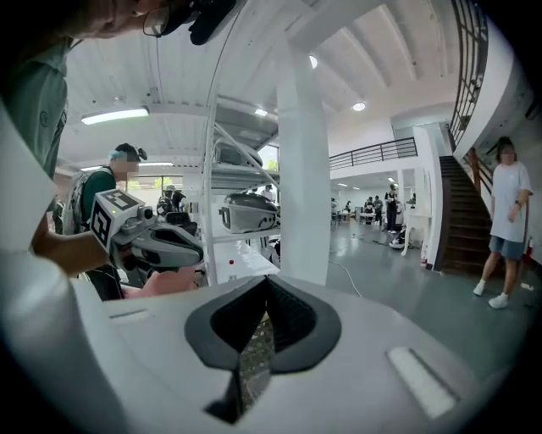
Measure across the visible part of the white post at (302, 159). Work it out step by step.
Real span ≈ 31.2 cm
Endpoints: (278, 160), (328, 158)
Apparent span = √((328 - 278)² + (160 - 158)²) = 50 px
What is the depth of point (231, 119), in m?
0.809
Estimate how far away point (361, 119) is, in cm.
389.7
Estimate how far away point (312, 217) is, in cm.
68.9
